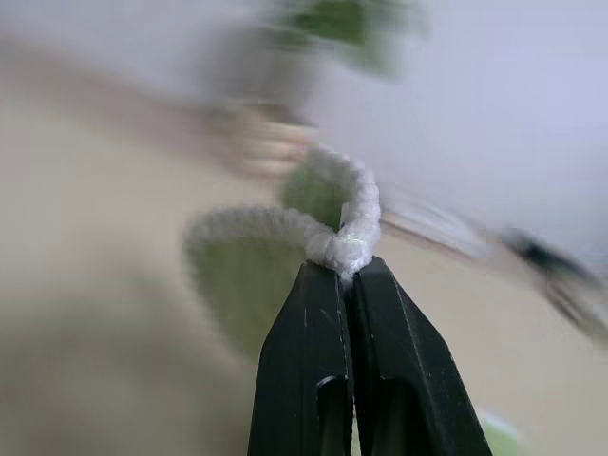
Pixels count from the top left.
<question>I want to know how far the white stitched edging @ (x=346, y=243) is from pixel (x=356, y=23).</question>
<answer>Around 39.5 cm</answer>
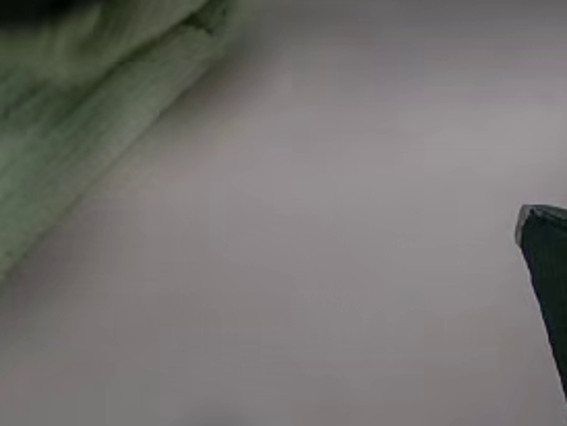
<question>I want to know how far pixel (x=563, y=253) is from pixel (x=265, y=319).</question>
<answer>Around 6.9 cm</answer>
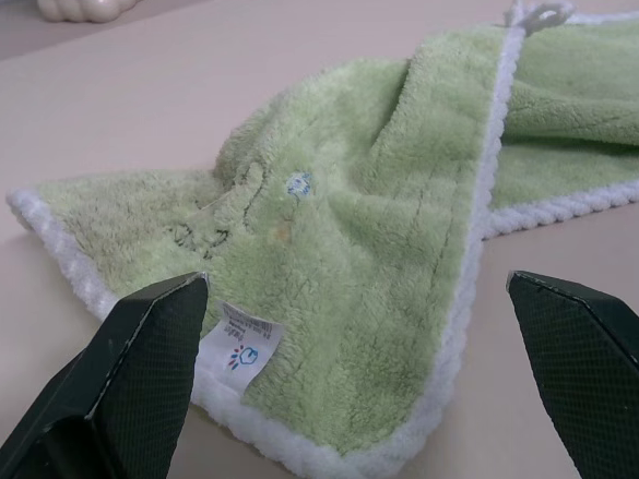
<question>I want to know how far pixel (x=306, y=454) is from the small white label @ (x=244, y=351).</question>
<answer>Around 3.5 cm</answer>
